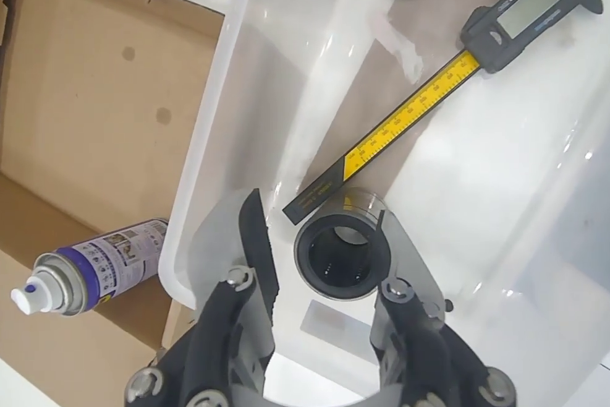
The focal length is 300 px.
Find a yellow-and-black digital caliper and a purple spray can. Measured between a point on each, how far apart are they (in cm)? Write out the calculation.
Yellow-and-black digital caliper: at (482, 49), depth ≈ 16.3 cm
Purple spray can: at (93, 268), depth ≈ 17.8 cm
Offset across the image ≈ 26.4 cm
Depth offset = 17.8 - 16.3 = 1.5 cm
Straight-line distance = √(offset across the image² + depth offset²) = √(26.4² + 1.5²) = 26.4 cm
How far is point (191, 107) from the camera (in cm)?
22.9
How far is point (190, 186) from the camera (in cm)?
13.5
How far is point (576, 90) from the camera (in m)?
0.17
